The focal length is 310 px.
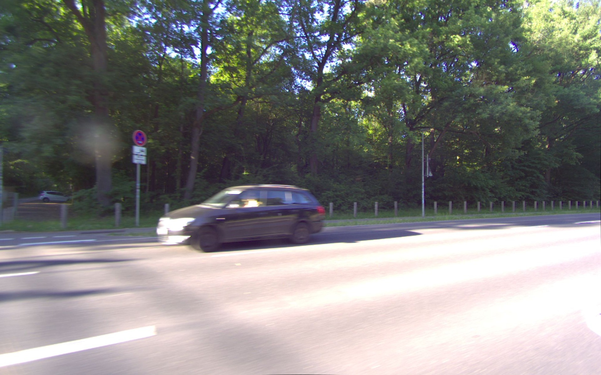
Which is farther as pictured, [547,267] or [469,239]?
[469,239]

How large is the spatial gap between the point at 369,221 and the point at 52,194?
45124 millimetres

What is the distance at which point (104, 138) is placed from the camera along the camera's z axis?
47.0 feet

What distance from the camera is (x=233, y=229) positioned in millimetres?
7304

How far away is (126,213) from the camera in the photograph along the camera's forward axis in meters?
14.8

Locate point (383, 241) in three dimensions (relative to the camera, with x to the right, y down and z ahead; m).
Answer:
(2.20, 1.35, 8.37)

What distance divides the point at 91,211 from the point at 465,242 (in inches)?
610

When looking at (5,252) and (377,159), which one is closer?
(5,252)

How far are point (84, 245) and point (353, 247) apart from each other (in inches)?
246

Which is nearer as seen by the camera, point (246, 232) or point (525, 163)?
point (246, 232)

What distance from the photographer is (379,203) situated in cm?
2154

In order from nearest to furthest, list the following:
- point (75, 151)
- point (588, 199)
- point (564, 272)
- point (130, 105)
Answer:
point (564, 272), point (130, 105), point (75, 151), point (588, 199)

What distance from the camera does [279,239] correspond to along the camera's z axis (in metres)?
8.27

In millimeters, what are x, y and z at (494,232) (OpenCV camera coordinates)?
(6457, 1385, 10387)

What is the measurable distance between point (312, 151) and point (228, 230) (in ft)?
47.5

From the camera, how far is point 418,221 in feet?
42.8

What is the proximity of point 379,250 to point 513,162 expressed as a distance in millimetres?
30415

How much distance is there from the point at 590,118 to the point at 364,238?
3876 cm

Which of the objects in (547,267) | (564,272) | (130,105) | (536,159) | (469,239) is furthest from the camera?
(536,159)

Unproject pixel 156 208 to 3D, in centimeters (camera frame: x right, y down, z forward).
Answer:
(-755, 95, 1594)

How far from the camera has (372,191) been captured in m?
22.9

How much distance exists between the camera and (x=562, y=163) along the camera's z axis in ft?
117

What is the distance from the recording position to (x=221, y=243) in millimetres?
7725
